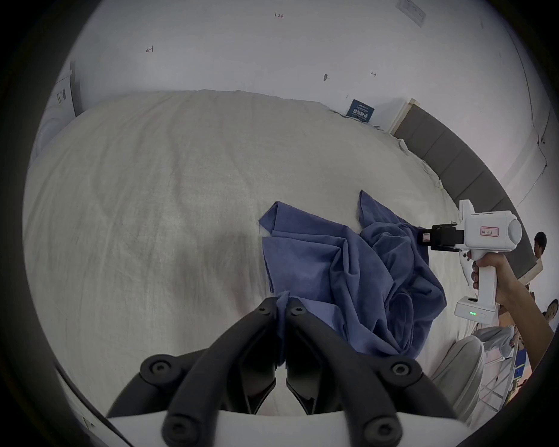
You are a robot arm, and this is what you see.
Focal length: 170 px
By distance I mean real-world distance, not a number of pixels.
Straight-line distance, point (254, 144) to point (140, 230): 0.28m.
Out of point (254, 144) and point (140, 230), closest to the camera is point (140, 230).
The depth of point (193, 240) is 0.20m.
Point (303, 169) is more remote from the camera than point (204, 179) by 0.08m.
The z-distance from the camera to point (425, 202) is 0.43m.
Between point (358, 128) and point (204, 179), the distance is 0.76m.
